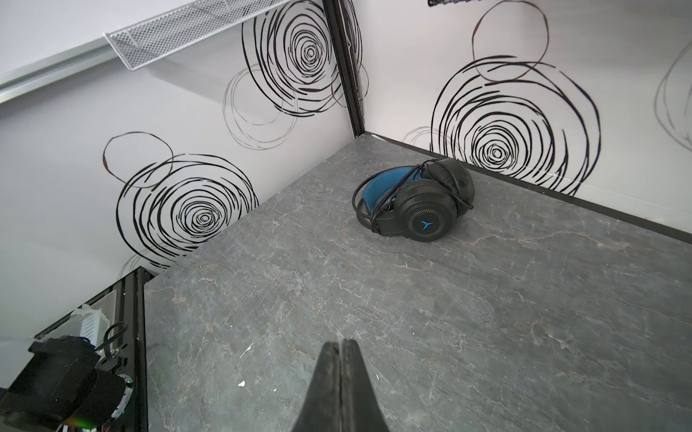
The black headphones at (412, 203) lies at roughly 0.381 m from the camera.
Compared with the fingertips, the black headphones at (412, 203) sits off to the side by 0.121 m to the right.
